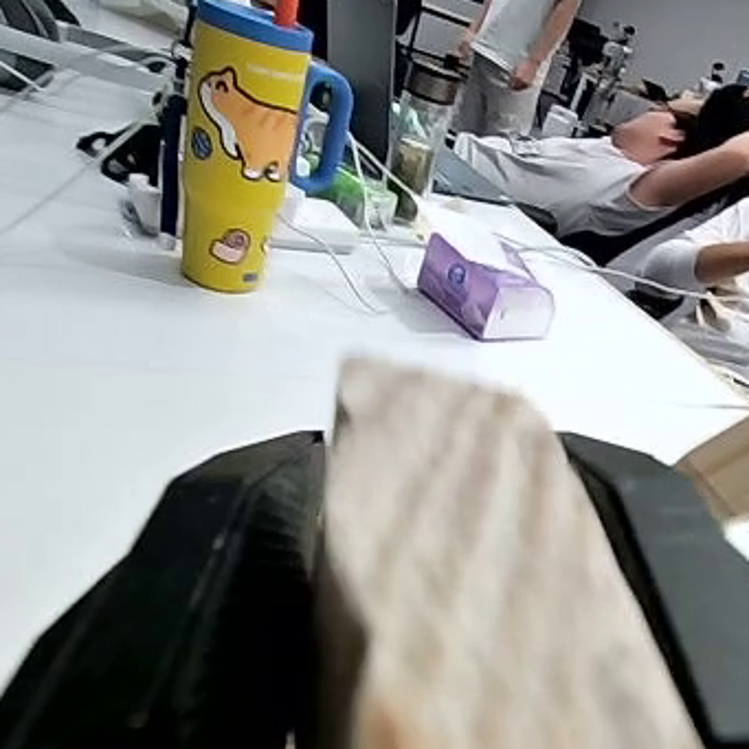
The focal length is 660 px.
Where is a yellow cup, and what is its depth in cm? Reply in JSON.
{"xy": [253, 73], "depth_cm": 47.9}
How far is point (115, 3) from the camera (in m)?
1.456
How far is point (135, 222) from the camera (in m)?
0.629
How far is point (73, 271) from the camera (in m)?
0.524
